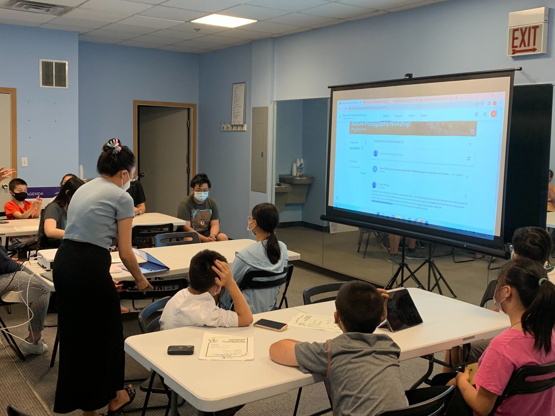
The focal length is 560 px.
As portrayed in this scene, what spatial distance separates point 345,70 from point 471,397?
4.57m

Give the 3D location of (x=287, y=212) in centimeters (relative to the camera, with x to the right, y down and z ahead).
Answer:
(14, 5, 738)

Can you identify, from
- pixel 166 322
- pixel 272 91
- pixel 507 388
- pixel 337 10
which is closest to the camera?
pixel 507 388

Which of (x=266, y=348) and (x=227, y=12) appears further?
(x=227, y=12)

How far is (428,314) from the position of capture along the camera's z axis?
9.44ft

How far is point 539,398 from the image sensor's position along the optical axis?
2.22m

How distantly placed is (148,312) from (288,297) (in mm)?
2933

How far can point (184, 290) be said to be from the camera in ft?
8.84

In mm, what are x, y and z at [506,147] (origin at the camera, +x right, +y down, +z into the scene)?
(1598, -424, 3915)

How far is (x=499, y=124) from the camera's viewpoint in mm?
3966

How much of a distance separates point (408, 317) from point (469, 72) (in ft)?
7.64

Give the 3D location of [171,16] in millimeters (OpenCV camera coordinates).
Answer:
(-1157, -2102, 6105)

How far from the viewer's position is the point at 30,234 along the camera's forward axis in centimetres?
505

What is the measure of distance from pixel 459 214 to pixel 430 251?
2.29ft

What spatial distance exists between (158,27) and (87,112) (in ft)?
6.47

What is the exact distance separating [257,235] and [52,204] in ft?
7.01

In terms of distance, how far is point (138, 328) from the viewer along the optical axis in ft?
11.1

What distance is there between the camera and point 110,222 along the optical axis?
2.70 meters

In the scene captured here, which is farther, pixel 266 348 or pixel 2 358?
pixel 2 358

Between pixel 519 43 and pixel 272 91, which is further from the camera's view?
pixel 272 91

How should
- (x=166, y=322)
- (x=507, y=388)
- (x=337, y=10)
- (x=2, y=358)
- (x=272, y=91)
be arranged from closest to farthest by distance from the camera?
(x=507, y=388) < (x=166, y=322) < (x=2, y=358) < (x=337, y=10) < (x=272, y=91)

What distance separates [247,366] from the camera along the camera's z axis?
2130 mm

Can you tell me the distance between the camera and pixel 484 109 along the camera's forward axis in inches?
160
